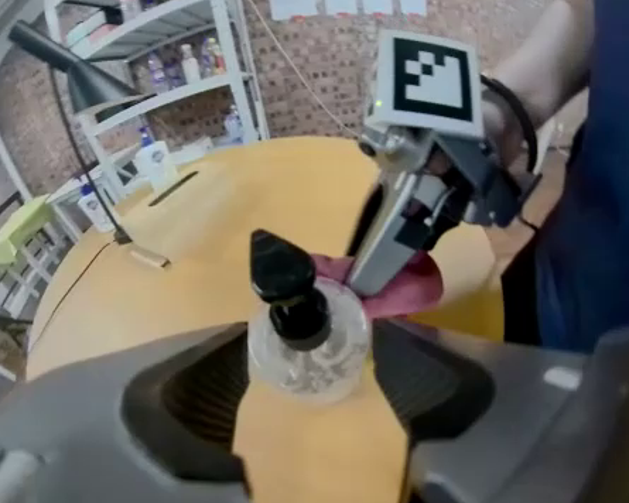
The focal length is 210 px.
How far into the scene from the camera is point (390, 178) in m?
0.15

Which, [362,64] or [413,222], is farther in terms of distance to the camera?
[362,64]

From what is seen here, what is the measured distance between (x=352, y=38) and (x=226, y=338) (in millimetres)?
1650

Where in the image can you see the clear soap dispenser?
(307, 346)

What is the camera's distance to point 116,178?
911 mm

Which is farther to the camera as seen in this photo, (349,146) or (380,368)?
(349,146)

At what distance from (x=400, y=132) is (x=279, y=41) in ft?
4.84

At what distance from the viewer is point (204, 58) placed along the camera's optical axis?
714 millimetres

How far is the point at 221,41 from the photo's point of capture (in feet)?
1.83

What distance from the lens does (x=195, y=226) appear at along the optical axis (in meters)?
0.35

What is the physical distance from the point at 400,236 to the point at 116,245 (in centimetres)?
55.6

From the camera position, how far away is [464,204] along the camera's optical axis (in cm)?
14.3

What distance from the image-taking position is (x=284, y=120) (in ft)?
4.32

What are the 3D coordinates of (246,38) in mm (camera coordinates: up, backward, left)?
(1254, -853, 398)

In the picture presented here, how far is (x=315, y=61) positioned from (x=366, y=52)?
1.155 feet

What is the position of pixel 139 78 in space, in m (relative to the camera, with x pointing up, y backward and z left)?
(1.155, -0.898, 1.217)

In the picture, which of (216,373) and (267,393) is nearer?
(216,373)

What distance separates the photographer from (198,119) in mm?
1221
